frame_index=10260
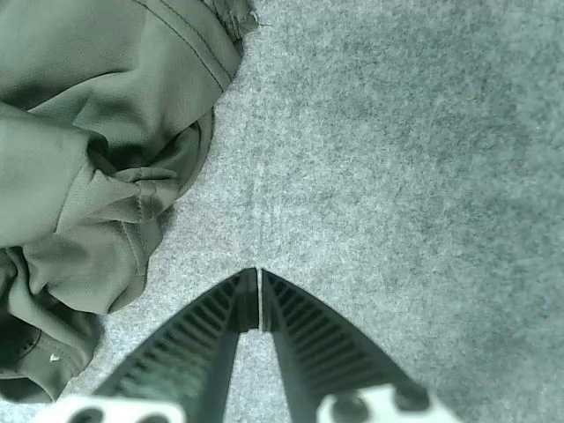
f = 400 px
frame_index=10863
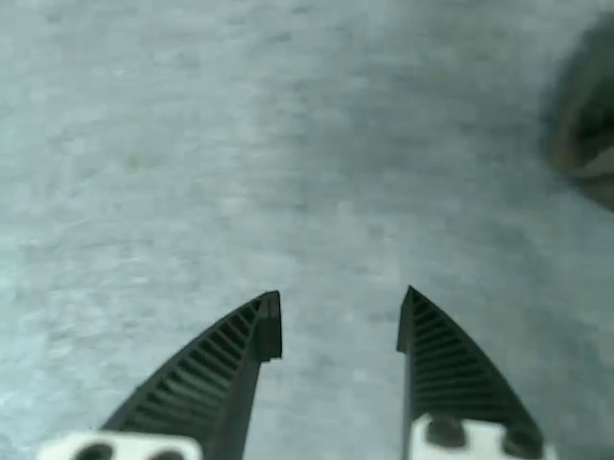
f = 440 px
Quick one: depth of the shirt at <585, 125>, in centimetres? 15.3
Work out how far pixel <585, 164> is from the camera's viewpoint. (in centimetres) 15.6
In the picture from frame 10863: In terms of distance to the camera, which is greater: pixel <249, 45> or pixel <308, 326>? pixel <308, 326>
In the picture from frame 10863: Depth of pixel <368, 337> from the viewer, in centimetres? 18.8
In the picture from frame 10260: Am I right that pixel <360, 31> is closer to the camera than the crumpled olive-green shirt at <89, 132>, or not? No.
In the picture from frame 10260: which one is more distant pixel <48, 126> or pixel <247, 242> pixel <247, 242>
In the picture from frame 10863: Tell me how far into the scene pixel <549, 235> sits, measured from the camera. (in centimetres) 17.3
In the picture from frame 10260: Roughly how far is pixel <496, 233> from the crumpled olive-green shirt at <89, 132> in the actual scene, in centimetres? 20.6
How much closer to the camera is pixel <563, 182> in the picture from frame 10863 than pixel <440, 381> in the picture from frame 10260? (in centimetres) 7.2
